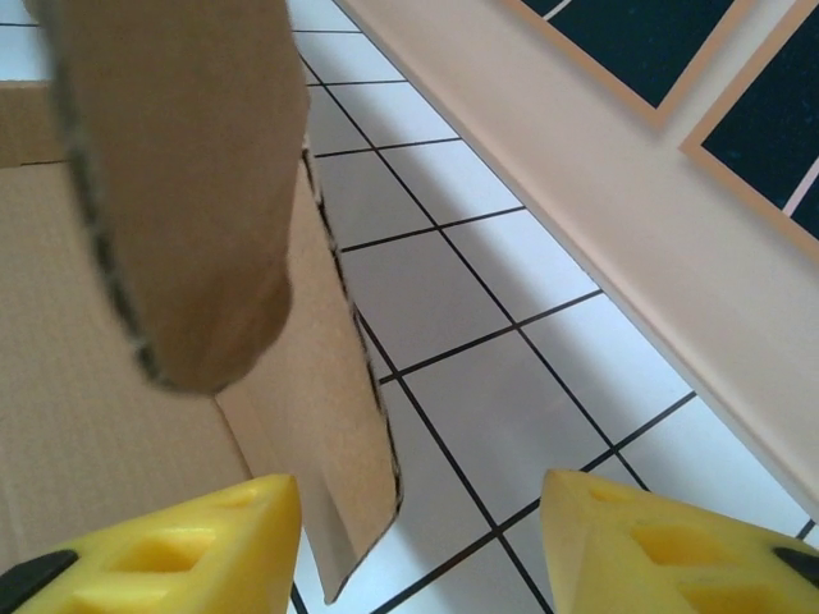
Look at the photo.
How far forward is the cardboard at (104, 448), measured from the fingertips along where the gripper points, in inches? Around 4 inches.
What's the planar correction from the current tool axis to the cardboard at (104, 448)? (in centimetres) Left: 14 centimetres, down: 8 centimetres.
